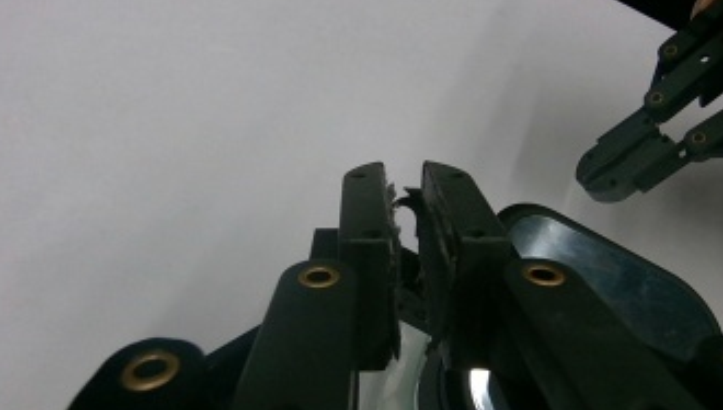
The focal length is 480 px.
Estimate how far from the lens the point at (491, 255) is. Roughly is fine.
8 centimeters
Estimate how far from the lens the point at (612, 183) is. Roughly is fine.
22 centimeters
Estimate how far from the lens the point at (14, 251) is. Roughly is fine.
18 centimeters
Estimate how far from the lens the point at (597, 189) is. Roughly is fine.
22 centimeters
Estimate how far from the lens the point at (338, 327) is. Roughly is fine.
6 centimeters
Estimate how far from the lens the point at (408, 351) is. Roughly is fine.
20 centimeters
